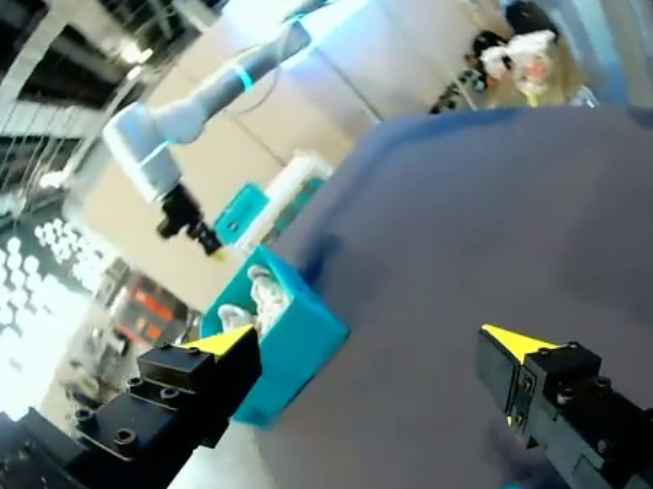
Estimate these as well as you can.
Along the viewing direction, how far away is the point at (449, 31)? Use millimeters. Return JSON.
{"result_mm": 2175}
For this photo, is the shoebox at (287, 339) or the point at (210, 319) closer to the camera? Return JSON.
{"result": "shoebox at (287, 339)"}
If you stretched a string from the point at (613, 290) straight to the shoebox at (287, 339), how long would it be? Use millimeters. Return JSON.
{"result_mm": 510}
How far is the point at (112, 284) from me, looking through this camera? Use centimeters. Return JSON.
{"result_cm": 348.9}
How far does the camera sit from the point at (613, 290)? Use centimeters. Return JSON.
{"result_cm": 24.6}
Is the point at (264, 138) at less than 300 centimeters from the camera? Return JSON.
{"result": true}
